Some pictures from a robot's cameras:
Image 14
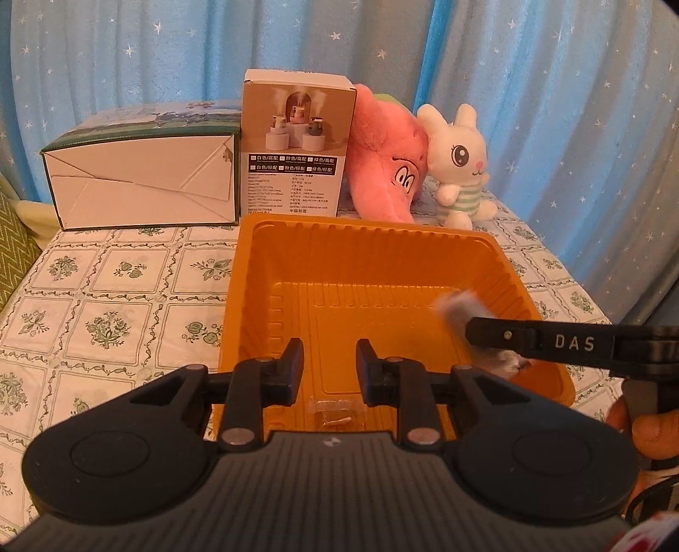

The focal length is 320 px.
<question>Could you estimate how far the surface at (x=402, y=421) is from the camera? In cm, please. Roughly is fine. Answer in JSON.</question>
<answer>{"value_cm": 7}</answer>
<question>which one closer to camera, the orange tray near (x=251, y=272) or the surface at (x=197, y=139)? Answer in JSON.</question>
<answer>{"value": "orange tray near (x=251, y=272)"}</answer>
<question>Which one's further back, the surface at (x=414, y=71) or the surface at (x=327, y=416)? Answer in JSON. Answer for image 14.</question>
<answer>{"value": "surface at (x=414, y=71)"}</answer>
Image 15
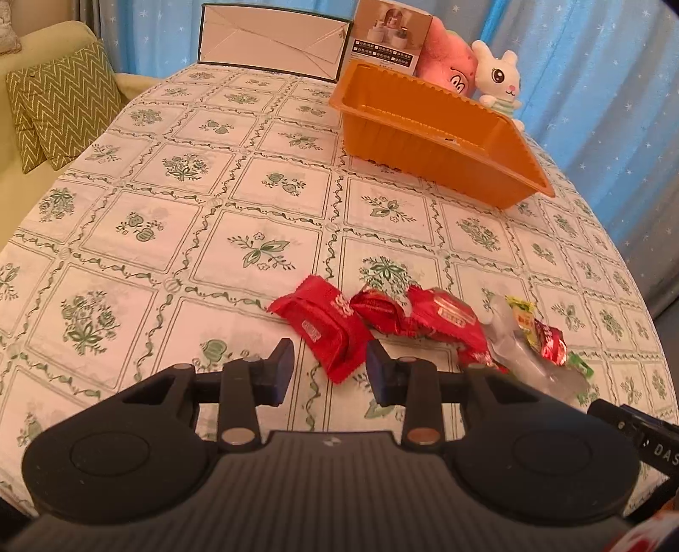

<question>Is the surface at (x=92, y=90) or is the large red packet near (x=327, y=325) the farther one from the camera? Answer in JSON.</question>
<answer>{"value": "surface at (x=92, y=90)"}</answer>
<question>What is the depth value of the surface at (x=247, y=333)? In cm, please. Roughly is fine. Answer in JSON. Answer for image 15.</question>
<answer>{"value_cm": 19}</answer>
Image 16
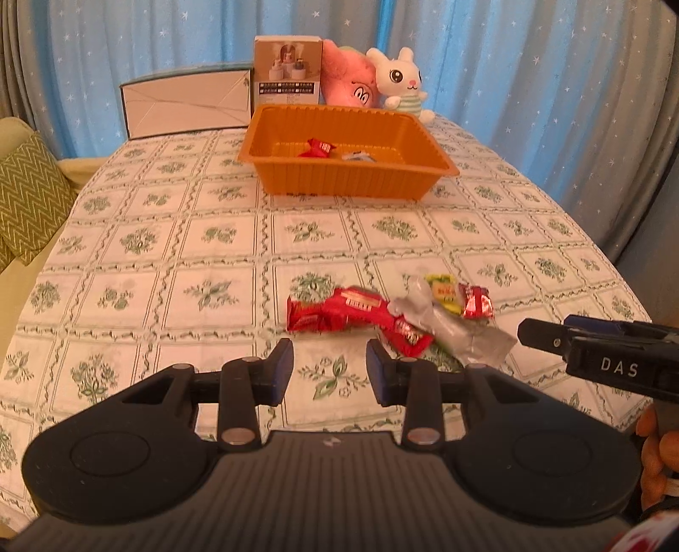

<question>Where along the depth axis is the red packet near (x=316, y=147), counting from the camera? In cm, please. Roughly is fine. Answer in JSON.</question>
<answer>{"value_cm": 45}</answer>
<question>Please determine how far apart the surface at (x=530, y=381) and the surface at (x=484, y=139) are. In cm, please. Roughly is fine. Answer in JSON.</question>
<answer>{"value_cm": 92}</answer>
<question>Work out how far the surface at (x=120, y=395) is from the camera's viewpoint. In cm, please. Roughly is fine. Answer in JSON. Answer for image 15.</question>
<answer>{"value_cm": 7}</answer>
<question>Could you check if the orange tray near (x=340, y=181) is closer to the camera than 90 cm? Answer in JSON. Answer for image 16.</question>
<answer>{"value": true}</answer>
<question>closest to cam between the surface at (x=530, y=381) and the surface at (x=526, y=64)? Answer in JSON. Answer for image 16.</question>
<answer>{"value": "surface at (x=530, y=381)"}</answer>
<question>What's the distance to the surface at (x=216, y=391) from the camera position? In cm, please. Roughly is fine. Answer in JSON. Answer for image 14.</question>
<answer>{"value_cm": 9}</answer>
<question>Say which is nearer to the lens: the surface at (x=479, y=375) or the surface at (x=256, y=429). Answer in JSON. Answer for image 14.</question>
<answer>{"value": "surface at (x=256, y=429)"}</answer>
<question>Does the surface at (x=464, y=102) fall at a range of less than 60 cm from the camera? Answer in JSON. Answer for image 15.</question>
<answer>{"value": true}</answer>
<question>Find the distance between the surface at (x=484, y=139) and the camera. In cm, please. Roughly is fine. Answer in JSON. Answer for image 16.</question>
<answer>{"value_cm": 90}</answer>
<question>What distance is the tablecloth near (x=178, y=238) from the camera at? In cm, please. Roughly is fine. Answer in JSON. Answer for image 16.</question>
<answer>{"value_cm": 33}</answer>
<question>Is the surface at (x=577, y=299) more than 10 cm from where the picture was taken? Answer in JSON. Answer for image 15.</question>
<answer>{"value": true}</answer>
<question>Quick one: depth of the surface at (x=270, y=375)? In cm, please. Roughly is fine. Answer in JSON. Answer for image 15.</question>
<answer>{"value_cm": 9}</answer>
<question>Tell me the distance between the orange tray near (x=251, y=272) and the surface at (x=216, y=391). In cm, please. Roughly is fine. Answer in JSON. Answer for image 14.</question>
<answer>{"value_cm": 17}</answer>
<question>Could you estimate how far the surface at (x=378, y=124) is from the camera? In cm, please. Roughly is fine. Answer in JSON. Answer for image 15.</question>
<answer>{"value_cm": 29}</answer>
